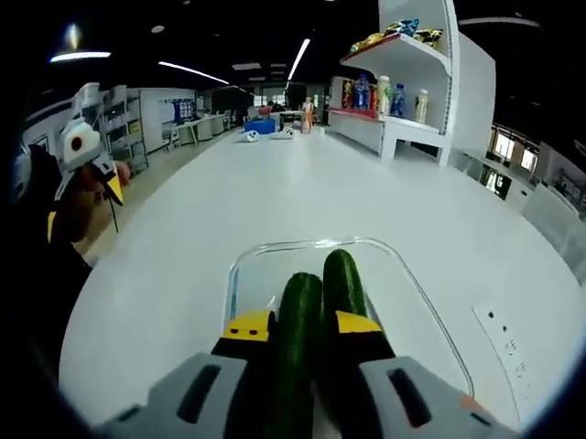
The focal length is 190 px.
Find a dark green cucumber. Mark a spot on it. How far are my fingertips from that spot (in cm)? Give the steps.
Where the fingertips would meet: pixel (321, 299), depth: about 12.8 cm
Dark green cucumber: pixel (342, 285), depth: about 12.6 cm
Forward = object depth - fingertip depth = 12.6 - 12.8 = -0.2 cm
Right of the fingertips: about 1.5 cm
Down from the fingertips: about -1.0 cm
Straight-line distance = sqrt(forward^2 + right^2 + down^2) = sqrt((-0.2)^2 + 1.5^2 + (-1.0)^2) = 1.8 cm
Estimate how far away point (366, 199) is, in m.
0.37
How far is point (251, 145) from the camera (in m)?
0.79
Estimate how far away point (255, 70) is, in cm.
529.0
